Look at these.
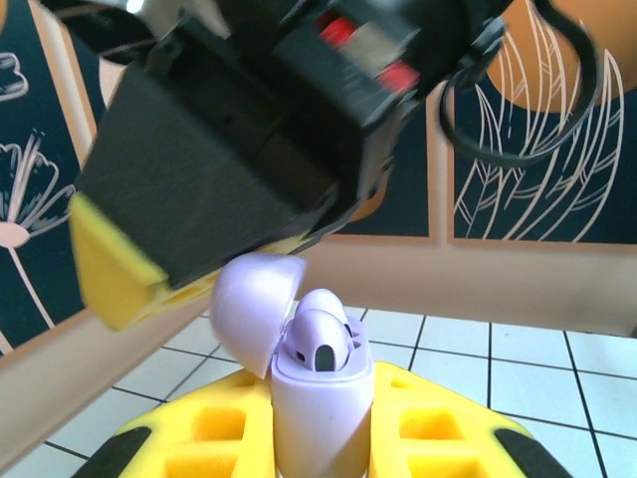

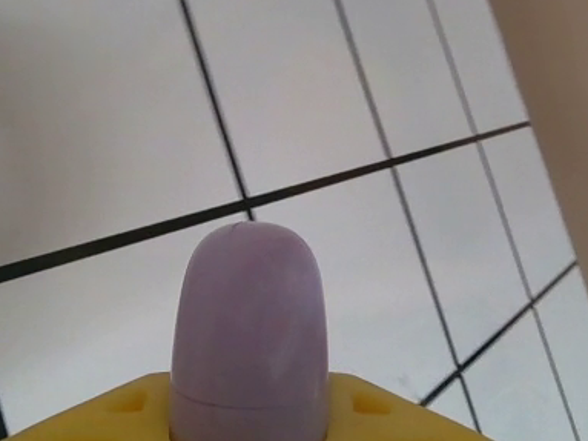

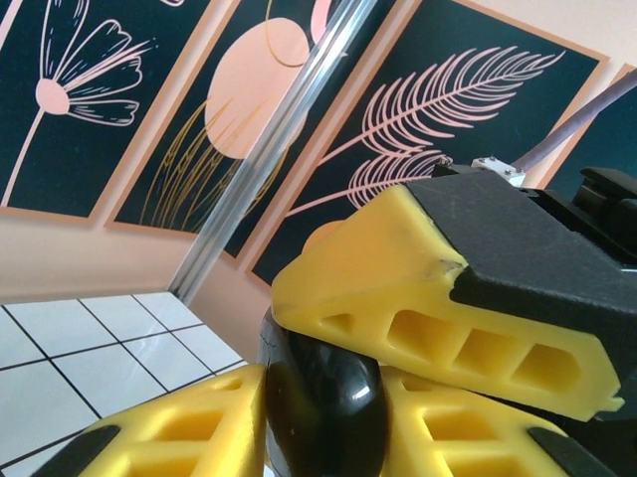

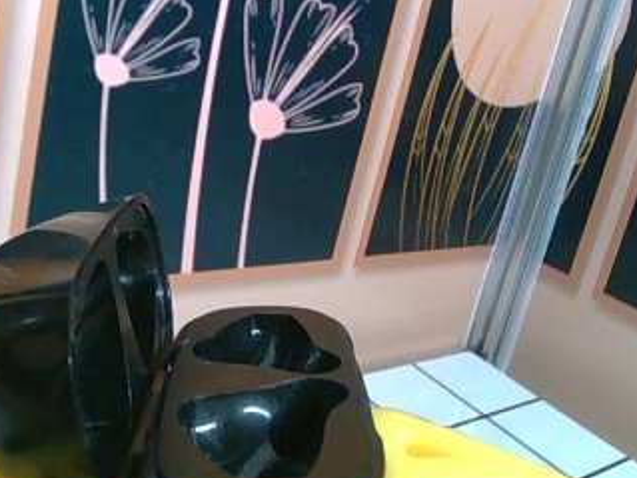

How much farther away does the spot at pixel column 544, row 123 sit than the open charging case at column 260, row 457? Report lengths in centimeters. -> 80.5 cm
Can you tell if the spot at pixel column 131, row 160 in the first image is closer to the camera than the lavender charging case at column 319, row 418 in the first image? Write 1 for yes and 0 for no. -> 0
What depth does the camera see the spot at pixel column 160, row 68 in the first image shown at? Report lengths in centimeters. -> 10.1 cm
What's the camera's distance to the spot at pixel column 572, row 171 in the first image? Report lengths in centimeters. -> 56.7 cm
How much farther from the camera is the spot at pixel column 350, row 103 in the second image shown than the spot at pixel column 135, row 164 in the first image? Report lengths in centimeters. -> 17.9 cm
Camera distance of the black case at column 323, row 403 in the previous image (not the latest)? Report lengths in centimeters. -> 6.9 cm
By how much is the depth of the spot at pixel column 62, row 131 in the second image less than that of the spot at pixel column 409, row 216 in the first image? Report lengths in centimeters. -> 52.5 cm
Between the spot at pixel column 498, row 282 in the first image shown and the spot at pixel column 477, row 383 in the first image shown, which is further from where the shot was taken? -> The spot at pixel column 498, row 282 in the first image shown
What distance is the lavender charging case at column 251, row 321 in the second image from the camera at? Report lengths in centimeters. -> 7.3 cm
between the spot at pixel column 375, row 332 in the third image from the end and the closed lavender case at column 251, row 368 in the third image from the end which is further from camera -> The spot at pixel column 375, row 332 in the third image from the end
